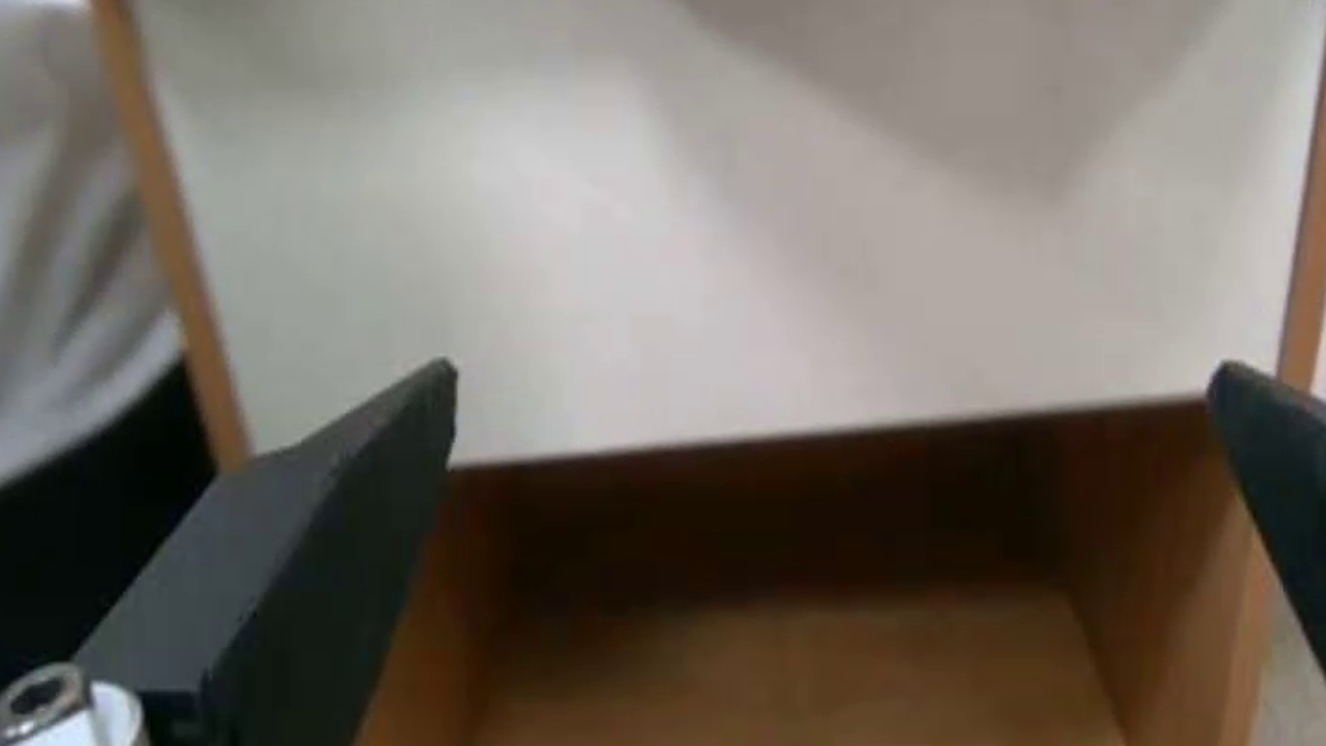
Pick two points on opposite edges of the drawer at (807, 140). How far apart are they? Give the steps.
Actual size ≈ 35.2 cm
Edge pixels: (184, 198), (1317, 93)
Size in pixels = √((1317 − 184)² + (198 − 93)²) = 1138 px
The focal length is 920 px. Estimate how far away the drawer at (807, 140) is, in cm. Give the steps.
Distance from the camera = focal length × actual size ÷ size in pixels = 920 × 35.2 ÷ 1138 = 28.5 cm
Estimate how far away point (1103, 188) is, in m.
0.288
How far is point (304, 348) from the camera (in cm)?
30.3
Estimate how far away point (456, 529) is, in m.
0.522
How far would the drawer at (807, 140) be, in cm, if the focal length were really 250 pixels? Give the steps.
Distance from the camera = focal length × actual size ÷ size in pixels = 250 × 35.2 ÷ 1138 = 7.7 cm
